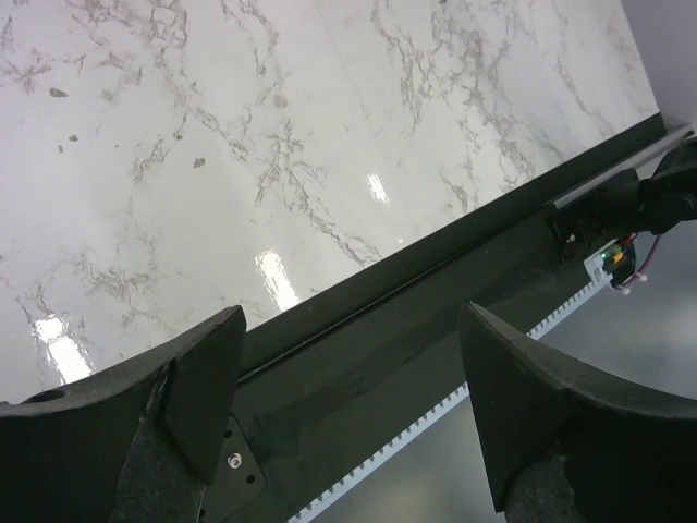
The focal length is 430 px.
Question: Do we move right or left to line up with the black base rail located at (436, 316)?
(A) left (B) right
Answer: B

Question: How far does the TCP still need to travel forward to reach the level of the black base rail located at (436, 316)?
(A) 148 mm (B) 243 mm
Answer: A

